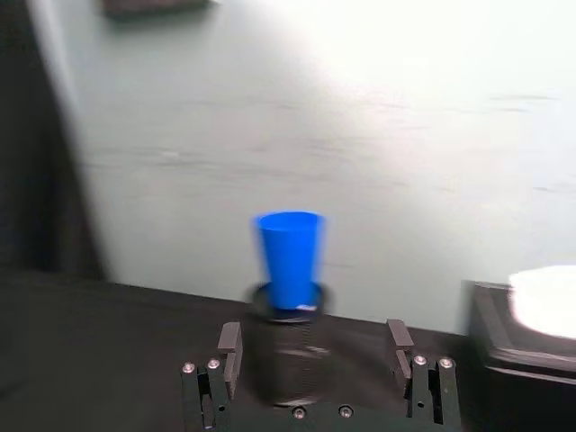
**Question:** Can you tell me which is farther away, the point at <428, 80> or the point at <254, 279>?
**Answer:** The point at <254, 279>

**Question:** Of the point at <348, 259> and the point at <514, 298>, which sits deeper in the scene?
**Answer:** The point at <348, 259>

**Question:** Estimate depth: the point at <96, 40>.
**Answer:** 795 mm

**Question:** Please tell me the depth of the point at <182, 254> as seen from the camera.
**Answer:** 894 mm

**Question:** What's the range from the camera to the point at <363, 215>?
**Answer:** 701 mm

